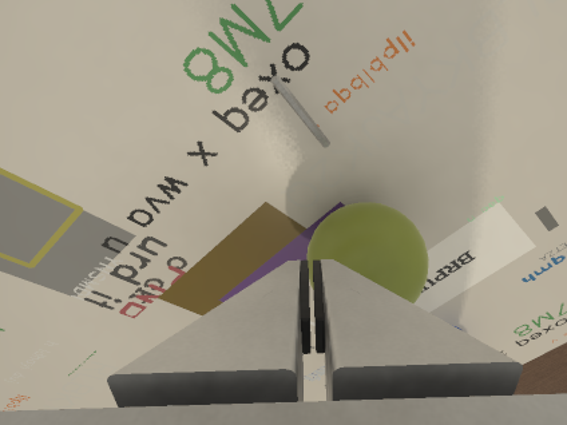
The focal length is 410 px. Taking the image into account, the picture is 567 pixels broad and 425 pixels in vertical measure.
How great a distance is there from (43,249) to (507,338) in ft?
1.275

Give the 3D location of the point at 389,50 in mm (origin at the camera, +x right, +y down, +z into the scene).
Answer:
(48, -73, 185)

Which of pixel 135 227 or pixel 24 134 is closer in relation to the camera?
pixel 24 134

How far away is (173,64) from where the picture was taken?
17.8 cm

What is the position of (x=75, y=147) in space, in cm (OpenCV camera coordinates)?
(-9.6, -3.0, 19.8)

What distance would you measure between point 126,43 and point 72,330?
20.1 cm

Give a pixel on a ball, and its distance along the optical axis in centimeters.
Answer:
(373, 247), 19.6 centimeters

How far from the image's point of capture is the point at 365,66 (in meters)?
0.189

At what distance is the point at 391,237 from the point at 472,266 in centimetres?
13.7

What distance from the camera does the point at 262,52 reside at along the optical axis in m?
0.180

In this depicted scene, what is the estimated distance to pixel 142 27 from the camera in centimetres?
16.8

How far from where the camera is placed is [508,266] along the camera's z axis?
30.6 cm

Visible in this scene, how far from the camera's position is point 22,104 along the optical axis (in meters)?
0.182

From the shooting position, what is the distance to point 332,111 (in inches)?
7.95

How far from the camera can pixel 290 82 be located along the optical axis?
190 millimetres

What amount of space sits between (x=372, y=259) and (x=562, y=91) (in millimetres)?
137

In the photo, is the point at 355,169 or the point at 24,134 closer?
the point at 24,134
